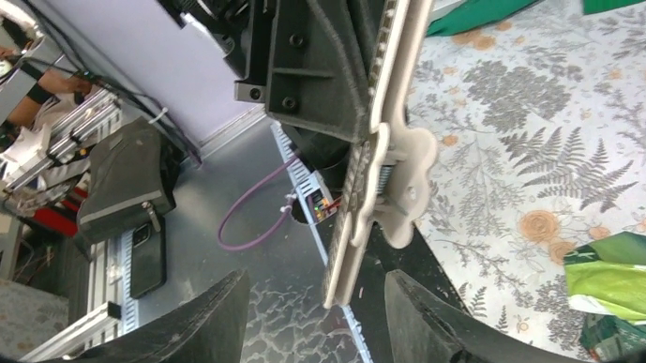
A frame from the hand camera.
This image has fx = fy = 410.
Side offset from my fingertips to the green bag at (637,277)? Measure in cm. right: 18.1 cm
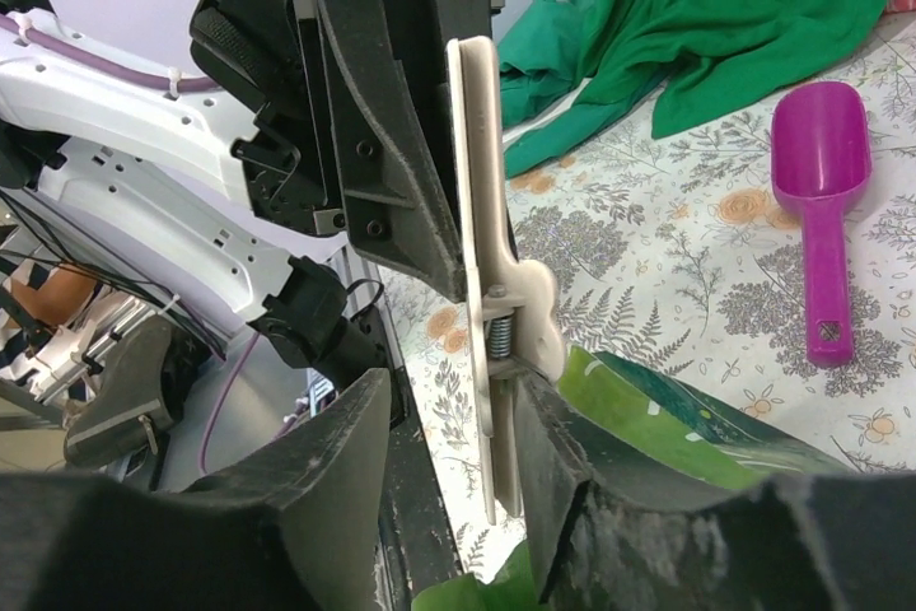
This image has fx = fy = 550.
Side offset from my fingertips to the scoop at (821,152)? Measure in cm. right: 26.9 cm
